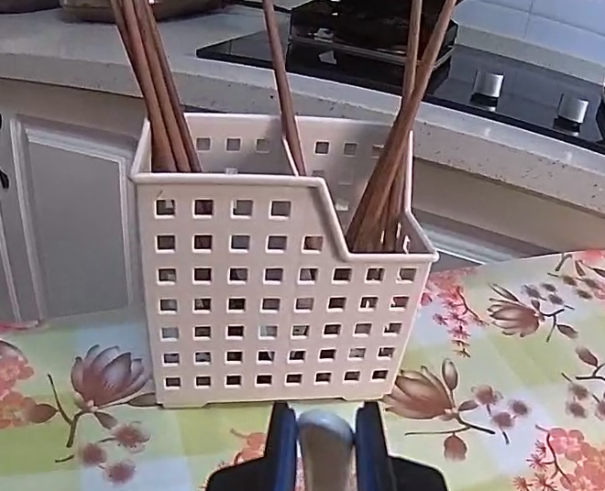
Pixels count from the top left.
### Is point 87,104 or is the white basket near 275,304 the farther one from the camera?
point 87,104

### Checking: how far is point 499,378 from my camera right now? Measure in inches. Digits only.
14.0

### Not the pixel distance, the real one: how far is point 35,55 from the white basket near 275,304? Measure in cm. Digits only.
58.6

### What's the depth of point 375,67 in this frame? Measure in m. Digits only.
0.680

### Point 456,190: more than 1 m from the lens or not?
No

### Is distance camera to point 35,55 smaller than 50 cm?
No

